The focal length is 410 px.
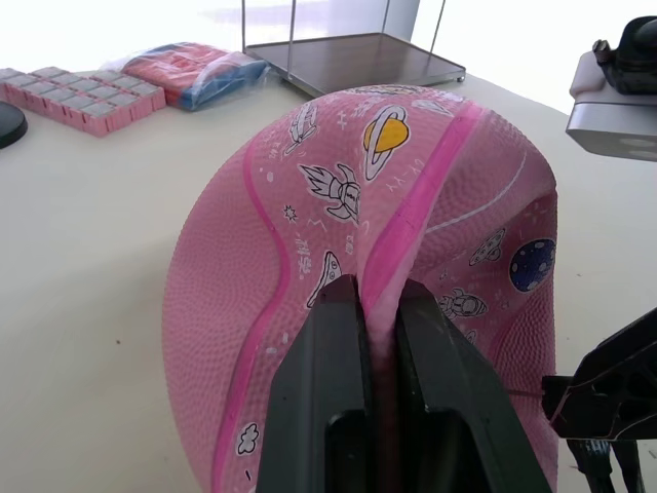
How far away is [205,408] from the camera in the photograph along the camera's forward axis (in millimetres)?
113

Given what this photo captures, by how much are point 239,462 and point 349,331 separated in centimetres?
5.9

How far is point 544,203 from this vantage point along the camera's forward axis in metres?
0.13

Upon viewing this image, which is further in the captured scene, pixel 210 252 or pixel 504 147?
pixel 210 252

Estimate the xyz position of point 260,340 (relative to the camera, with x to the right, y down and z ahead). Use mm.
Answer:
(-19, 25, 109)

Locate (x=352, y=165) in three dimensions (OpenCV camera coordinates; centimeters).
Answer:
(0.5, -2.0, 10.2)

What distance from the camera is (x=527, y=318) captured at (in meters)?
0.15

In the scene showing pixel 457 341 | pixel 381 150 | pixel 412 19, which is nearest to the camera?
pixel 457 341

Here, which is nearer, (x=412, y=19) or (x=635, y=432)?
(x=635, y=432)

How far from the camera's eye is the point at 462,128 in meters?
0.09

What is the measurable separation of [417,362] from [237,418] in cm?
6.1

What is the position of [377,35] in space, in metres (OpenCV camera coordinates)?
(0.083, -0.380, 0.724)

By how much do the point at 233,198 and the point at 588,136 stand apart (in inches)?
4.27

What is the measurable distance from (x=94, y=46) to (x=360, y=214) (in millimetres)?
620

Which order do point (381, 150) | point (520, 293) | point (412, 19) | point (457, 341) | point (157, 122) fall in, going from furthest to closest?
1. point (412, 19)
2. point (157, 122)
3. point (520, 293)
4. point (381, 150)
5. point (457, 341)

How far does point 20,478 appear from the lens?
0.538 ft

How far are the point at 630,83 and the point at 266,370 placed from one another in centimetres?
11.9

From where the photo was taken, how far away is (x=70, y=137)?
36.0 cm

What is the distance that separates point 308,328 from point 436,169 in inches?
1.70

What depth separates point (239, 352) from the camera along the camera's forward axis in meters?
0.11

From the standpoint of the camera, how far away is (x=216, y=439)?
108mm

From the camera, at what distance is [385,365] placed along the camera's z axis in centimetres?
7.2

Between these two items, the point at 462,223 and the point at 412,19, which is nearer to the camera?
the point at 462,223
